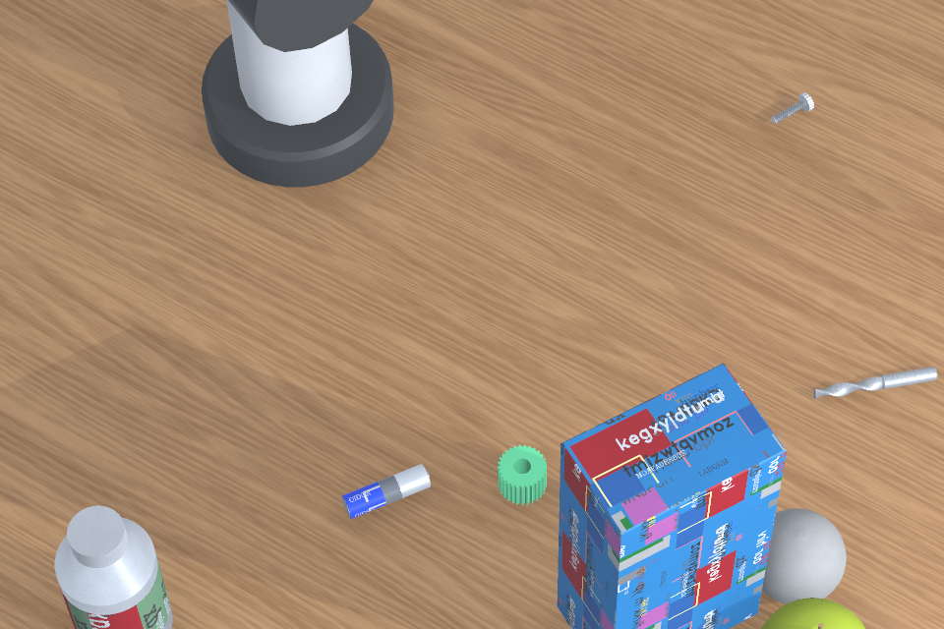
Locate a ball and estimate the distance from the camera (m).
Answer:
(803, 556), 1.342 m

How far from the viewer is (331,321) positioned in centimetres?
149.0

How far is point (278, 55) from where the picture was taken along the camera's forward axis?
4.819ft

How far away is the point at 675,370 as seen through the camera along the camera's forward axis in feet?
4.813

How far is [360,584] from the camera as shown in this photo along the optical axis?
139.5cm

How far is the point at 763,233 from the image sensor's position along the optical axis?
1519mm

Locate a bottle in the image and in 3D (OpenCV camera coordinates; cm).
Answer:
(111,574), at (-18.9, 13.6, 130.0)

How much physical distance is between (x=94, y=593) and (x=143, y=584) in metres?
0.026

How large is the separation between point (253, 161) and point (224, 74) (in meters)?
0.064

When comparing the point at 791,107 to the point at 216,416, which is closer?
the point at 216,416

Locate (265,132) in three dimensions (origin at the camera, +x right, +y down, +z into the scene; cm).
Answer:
(-12.7, -11.2, 152.4)

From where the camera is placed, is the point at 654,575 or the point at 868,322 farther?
the point at 868,322

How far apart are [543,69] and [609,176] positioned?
0.309ft

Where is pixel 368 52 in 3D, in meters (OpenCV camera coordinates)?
(-0.065, -0.165, 1.556)

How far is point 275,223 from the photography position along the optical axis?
1.530 meters

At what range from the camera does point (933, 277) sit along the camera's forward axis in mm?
1499

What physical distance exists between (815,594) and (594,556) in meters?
0.155

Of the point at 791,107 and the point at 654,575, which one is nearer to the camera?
the point at 654,575

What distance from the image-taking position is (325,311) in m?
1.494
